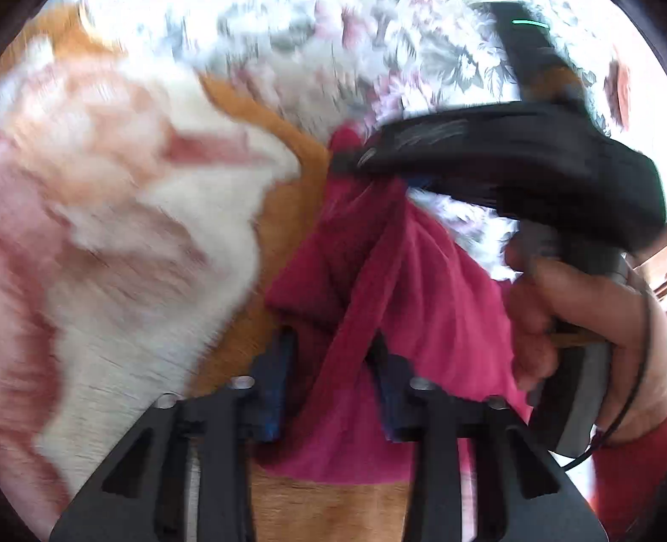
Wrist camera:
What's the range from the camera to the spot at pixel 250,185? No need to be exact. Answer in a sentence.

The depth is 0.16 metres.

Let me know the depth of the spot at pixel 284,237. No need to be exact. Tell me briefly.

Depth: 0.16 metres.

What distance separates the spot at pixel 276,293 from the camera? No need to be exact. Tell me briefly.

0.12 metres, roughly.

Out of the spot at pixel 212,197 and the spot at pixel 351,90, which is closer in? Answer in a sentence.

The spot at pixel 212,197 is nearer the lens.

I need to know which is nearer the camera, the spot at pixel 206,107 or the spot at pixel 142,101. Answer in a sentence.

The spot at pixel 142,101 is closer.

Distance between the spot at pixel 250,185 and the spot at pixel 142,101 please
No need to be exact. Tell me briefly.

Roughly 0.11 metres in a straight line.

